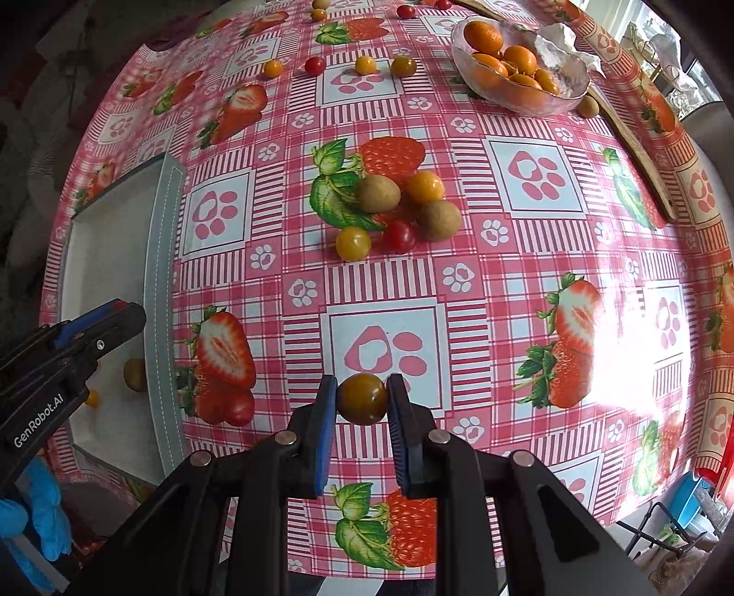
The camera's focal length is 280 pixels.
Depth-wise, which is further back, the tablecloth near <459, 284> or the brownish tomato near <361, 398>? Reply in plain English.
The tablecloth sits farther back.
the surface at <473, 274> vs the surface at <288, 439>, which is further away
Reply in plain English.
Probably the surface at <473, 274>.
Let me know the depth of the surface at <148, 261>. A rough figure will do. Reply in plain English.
It's 17 centimeters away.
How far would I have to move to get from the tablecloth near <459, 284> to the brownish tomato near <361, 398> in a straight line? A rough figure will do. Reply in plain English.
Approximately 10 centimeters.
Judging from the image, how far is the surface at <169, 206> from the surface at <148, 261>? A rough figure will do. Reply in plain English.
6 centimeters
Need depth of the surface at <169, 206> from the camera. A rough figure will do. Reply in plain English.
About 19 centimeters from the camera.
